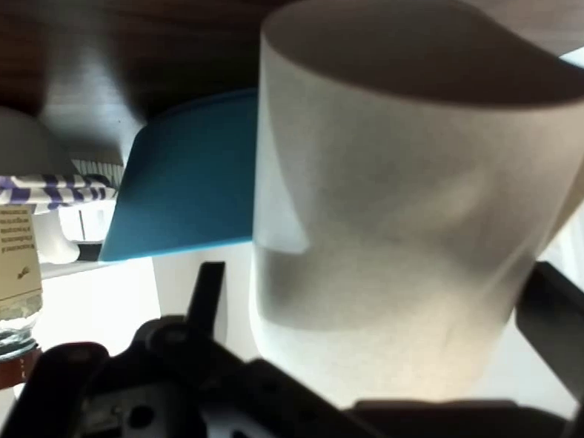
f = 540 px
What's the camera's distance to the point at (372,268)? approximately 12 cm
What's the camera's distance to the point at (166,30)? approximately 16 cm
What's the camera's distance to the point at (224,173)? approximately 20 cm
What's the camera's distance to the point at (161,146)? approximately 22 cm
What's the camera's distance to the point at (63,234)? approximately 31 cm
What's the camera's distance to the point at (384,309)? approximately 13 cm
